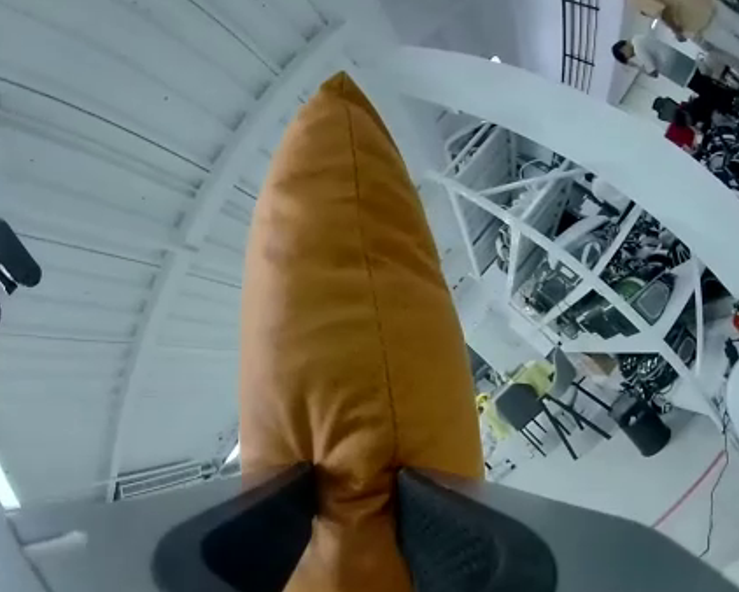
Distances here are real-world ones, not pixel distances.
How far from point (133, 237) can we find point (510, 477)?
4.031m

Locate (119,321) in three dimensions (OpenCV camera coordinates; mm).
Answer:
(-1843, 124, 1538)

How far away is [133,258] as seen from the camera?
1.422 m

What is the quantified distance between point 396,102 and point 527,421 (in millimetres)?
2960

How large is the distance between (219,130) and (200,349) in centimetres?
191.1

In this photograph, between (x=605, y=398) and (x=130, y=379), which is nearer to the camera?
(x=130, y=379)

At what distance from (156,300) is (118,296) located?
327 mm

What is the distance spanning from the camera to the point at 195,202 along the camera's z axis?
1482 millimetres

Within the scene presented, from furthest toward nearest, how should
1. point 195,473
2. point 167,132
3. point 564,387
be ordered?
point 195,473, point 564,387, point 167,132

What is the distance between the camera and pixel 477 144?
4.662ft

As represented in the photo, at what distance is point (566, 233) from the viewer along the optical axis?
4.221 feet

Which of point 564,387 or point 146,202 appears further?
point 564,387

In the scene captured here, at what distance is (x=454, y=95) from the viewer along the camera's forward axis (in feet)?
4.498

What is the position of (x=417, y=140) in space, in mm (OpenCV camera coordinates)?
(421, -1365, 2230)

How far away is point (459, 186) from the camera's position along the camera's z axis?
4.476ft

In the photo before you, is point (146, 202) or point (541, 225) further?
point (541, 225)

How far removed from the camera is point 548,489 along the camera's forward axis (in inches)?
61.91

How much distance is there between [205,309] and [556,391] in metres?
2.920

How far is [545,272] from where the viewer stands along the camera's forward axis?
1.600 m

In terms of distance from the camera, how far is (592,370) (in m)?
2.177

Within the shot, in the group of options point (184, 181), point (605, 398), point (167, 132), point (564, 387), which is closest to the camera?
point (167, 132)

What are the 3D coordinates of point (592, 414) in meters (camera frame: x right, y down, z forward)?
(2.179, 1.058, 1.998)

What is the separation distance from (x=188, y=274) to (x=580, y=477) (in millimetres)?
3274
